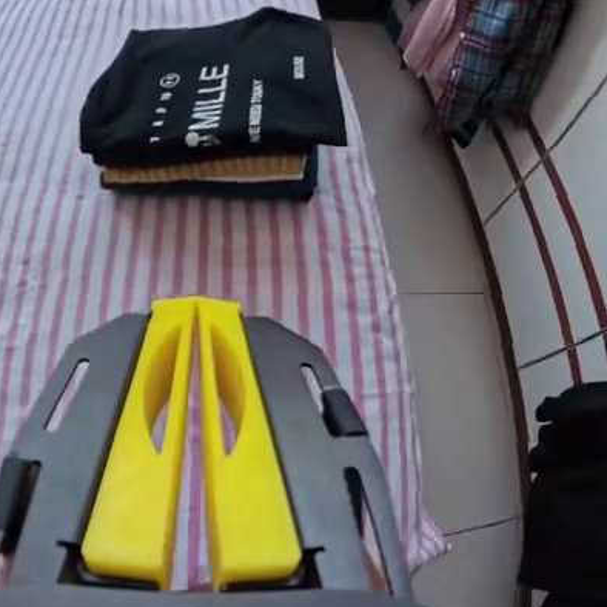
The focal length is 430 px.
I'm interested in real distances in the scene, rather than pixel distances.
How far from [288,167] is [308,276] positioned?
0.18 m

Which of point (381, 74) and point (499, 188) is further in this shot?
point (381, 74)

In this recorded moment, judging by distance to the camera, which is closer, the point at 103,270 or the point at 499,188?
the point at 103,270

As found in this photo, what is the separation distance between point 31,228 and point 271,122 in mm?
492

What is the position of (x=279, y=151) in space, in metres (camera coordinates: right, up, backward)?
(-0.029, 0.226, -0.626)

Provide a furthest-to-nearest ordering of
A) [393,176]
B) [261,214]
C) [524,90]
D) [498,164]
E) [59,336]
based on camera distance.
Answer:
1. [393,176]
2. [498,164]
3. [524,90]
4. [261,214]
5. [59,336]

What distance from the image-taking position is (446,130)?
1.38 meters

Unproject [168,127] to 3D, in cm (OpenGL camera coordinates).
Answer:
(-19.7, 27.4, -60.7)

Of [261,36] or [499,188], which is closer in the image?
[261,36]

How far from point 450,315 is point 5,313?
1.38m

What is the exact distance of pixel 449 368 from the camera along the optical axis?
145.1 cm

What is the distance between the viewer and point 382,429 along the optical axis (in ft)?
2.18

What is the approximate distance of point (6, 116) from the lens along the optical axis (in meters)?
0.78

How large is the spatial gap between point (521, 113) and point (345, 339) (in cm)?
106.3

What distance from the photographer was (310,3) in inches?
39.82

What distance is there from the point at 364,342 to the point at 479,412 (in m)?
0.92

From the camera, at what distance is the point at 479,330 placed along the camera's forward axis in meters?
1.52

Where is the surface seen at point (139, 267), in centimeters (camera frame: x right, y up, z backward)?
(-27.8, 6.4, -69.8)

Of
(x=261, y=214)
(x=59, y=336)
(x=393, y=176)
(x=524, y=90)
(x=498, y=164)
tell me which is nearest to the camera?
(x=59, y=336)

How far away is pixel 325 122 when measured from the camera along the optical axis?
23.80 inches

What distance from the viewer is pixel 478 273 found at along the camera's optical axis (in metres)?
1.61

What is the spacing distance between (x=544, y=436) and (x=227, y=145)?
996 mm

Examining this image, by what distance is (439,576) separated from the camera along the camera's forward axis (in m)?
1.21
